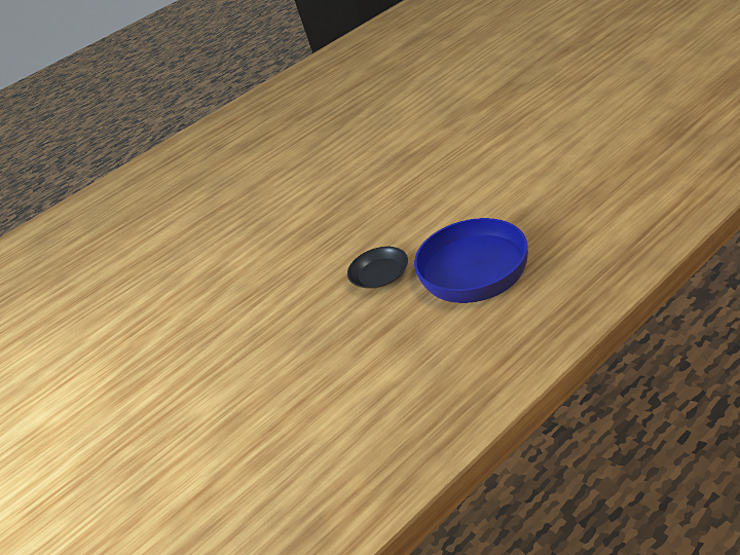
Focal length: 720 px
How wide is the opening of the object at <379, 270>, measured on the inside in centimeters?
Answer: 6.1
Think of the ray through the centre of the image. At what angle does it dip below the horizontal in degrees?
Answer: 37
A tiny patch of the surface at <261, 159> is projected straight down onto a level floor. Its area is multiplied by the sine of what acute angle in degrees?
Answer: 90
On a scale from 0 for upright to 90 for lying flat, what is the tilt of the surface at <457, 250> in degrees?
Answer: 90
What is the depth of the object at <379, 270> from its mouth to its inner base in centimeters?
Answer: 0.8
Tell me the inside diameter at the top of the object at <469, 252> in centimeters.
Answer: 10.5
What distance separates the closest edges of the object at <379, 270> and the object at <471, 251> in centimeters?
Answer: 1.1
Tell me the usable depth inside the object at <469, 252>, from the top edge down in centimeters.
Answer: 1.7
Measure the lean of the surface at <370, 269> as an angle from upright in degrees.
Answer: 89
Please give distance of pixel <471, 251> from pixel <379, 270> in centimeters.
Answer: 9.5
